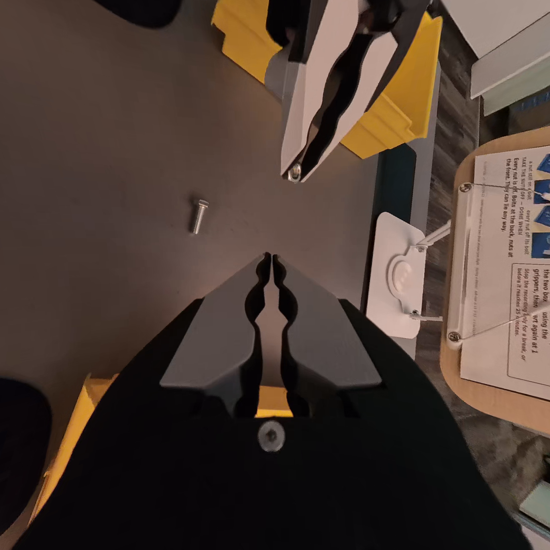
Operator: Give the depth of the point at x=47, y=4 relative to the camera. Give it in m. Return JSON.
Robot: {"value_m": 0.206}
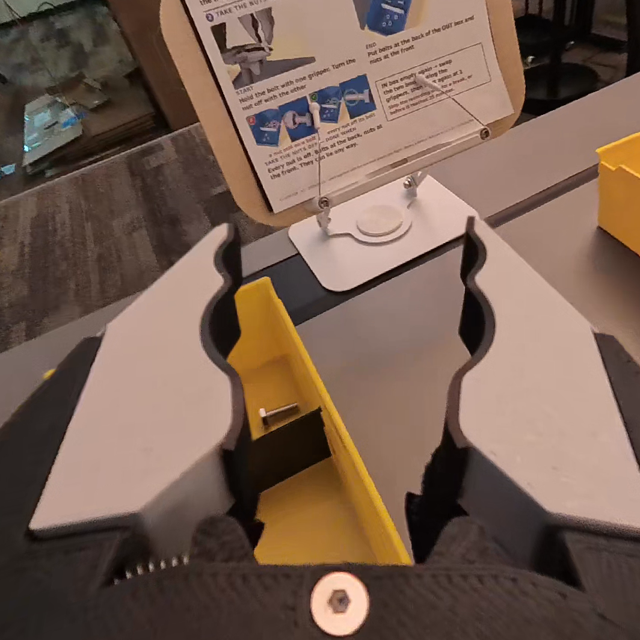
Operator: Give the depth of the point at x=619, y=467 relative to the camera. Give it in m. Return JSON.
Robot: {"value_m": 0.067}
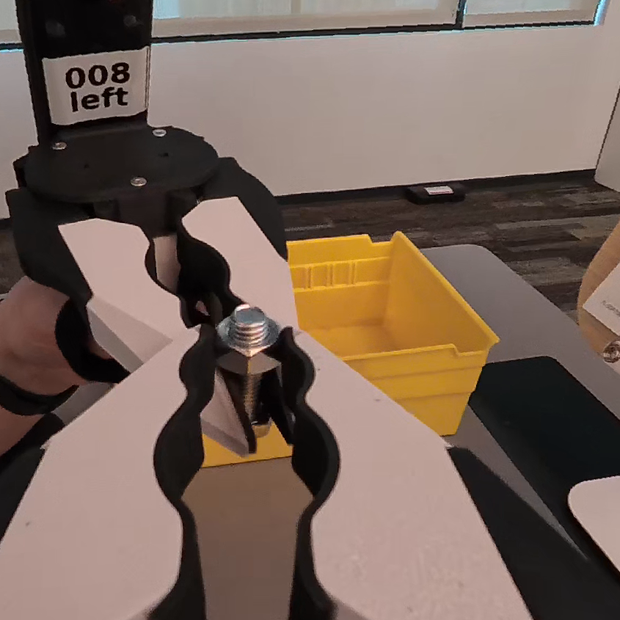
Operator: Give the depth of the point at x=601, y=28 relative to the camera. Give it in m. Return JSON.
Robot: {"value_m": 3.200}
